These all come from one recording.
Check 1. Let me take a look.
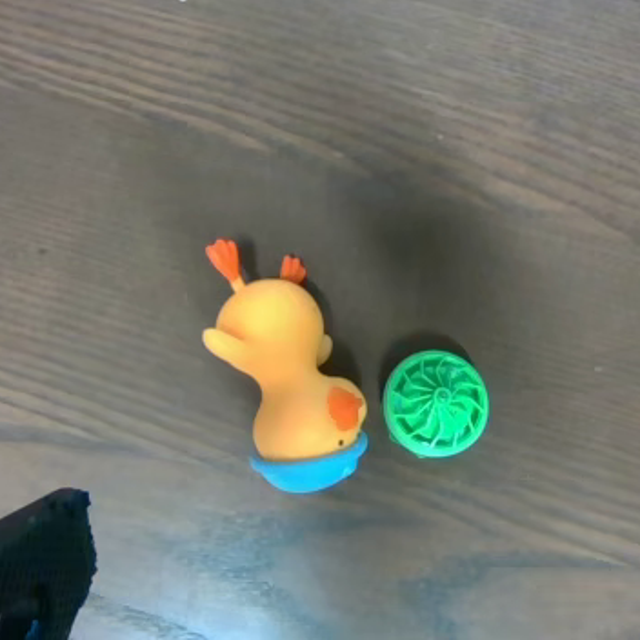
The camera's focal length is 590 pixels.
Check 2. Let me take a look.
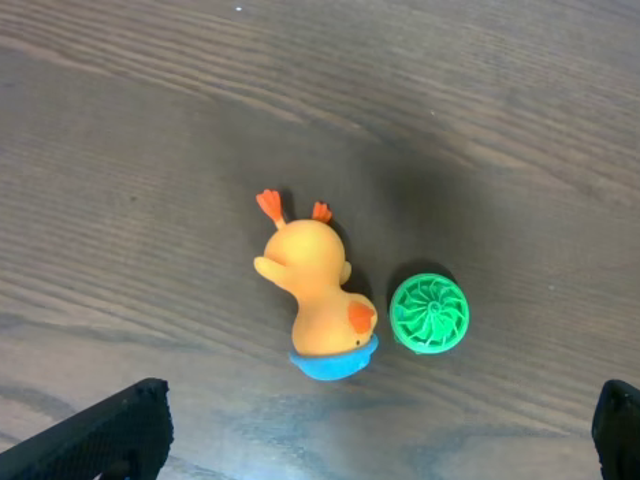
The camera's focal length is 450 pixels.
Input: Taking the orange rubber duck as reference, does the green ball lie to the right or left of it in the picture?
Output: Right
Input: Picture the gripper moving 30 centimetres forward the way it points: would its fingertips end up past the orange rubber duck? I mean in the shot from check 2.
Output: Yes
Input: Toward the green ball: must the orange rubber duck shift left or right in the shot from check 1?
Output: Right
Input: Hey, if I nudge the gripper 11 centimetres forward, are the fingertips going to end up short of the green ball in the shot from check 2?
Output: Yes
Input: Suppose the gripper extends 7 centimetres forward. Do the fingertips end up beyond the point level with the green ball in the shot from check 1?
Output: No
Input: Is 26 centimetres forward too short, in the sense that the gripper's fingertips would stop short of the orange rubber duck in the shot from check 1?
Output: No
